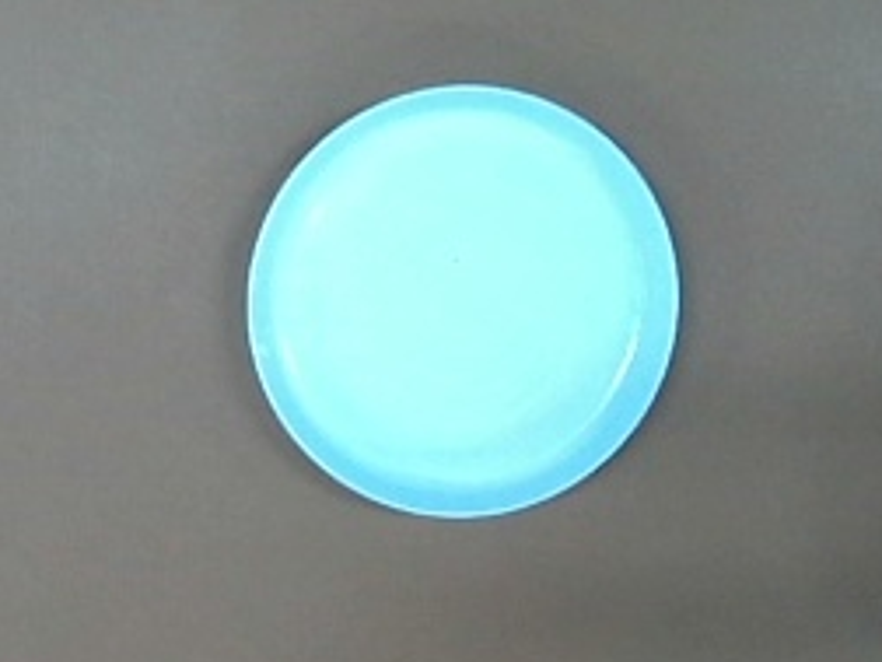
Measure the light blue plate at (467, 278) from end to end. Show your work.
Real span ~ 18.7 cm
Opposite edges: (310, 454), (617, 147)
Apparent span = sqrt((617 - 310)**2 + (454 - 147)**2) = 434 px
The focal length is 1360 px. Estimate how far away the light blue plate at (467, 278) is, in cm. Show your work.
Depth = focal length * real span / apparent span = 1360 * 18.7 / 434 = 58.6 cm
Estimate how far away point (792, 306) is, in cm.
59.9
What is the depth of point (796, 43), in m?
0.577
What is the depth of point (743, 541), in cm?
62.0
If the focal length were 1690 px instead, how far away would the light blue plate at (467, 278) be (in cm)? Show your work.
Depth = focal length * real span / apparent span = 1690 * 18.7 / 434 = 72.8 cm
